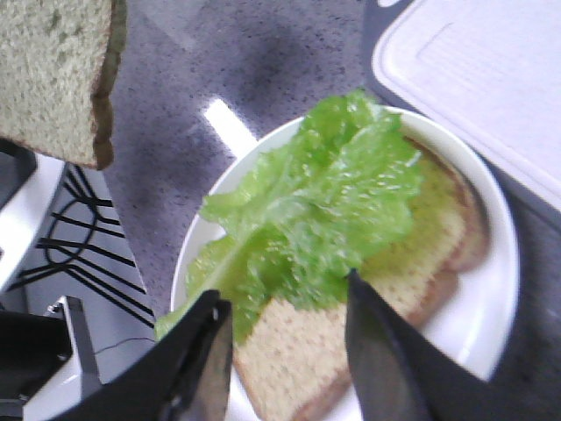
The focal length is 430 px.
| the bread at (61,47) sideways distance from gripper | left 4.5 inches |
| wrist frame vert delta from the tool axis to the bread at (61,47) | up 2.6 inches |
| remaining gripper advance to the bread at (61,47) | 5.5 inches |
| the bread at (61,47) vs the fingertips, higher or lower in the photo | higher |
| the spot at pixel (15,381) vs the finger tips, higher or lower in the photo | lower |
